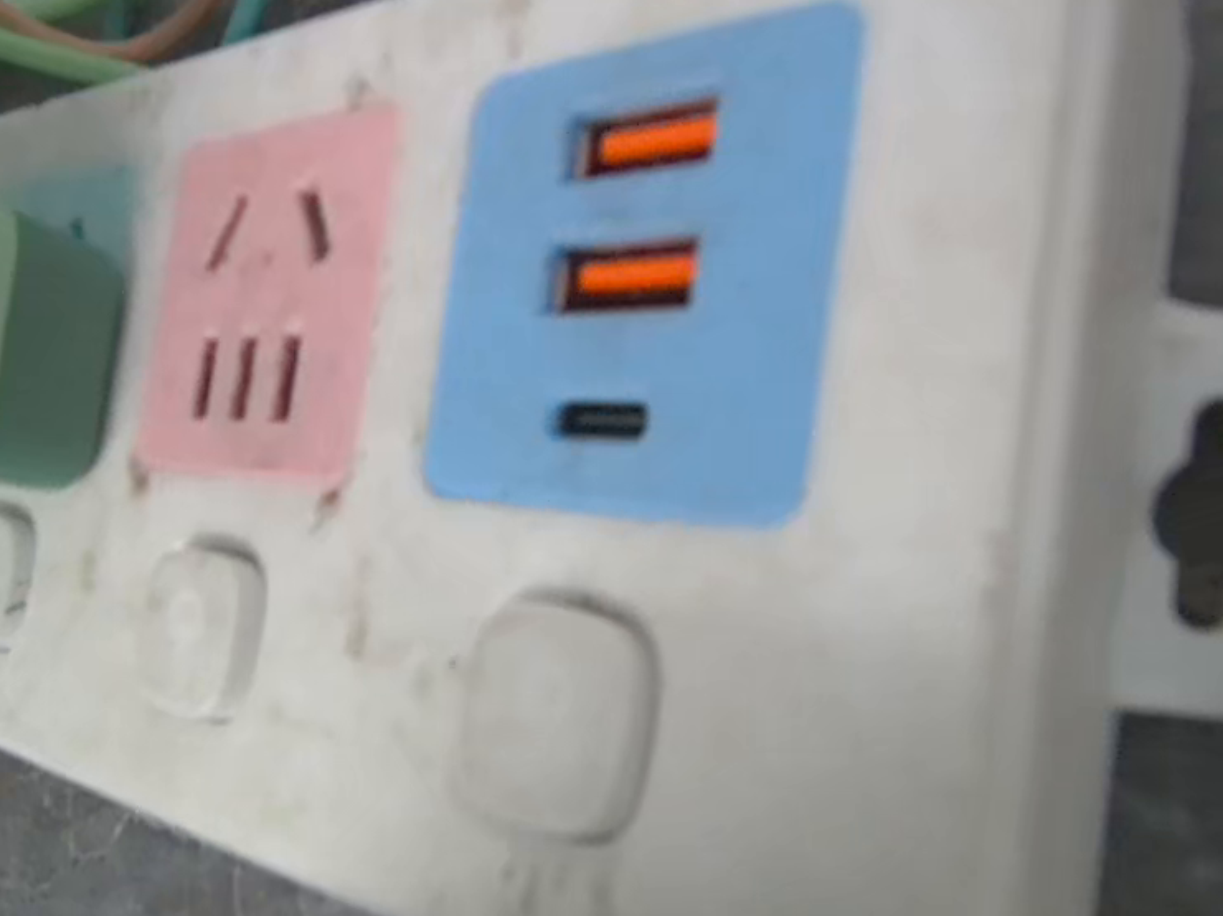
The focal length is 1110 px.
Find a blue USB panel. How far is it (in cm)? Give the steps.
Pixel: (636, 269)
Edges: (610, 513), (675, 38)
Span in pixels = √((675 − 610)² + (513 − 38)²) = 479 px
Physical span ≈ 3.4 cm
Depth = focal length × physical span ÷ span in pixels = 1110 × 3.4 ÷ 479 = 7.9 cm
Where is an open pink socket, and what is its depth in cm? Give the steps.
Pixel: (273, 311)
Edges: (241, 480), (290, 123)
Span in pixels = √((290 − 241)² + (480 − 123)²) = 360 px
Physical span ≈ 3.4 cm
Depth = focal length × physical span ÷ span in pixels = 1110 × 3.4 ÷ 360 = 10.5 cm
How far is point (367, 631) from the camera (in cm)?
9.4
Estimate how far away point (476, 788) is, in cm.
8.3
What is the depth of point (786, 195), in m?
0.075
